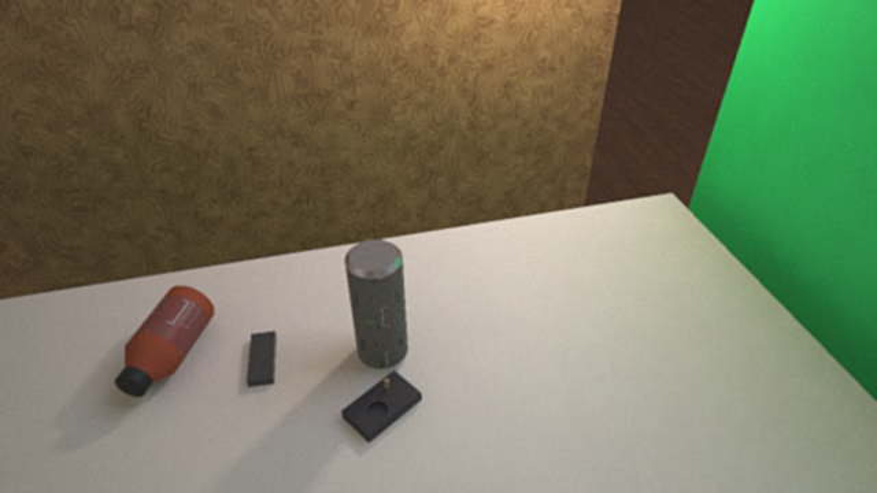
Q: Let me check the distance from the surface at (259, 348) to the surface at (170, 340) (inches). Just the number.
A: 3
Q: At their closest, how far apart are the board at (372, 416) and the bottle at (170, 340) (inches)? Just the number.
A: 7
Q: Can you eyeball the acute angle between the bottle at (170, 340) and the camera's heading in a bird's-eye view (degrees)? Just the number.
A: 12
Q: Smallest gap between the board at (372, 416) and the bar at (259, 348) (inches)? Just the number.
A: 3
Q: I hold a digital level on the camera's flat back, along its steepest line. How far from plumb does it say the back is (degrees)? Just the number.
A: 39
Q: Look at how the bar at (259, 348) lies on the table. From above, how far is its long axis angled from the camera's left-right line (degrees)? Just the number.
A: 80
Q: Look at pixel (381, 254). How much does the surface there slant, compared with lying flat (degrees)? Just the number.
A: 0
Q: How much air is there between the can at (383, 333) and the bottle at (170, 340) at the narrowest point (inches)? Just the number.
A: 6
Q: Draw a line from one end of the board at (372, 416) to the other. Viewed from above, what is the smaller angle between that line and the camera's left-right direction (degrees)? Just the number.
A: 45
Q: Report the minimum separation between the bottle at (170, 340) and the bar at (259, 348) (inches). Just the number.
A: 2
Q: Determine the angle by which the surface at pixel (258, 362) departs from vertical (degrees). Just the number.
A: 90
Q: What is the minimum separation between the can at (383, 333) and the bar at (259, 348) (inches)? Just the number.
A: 3
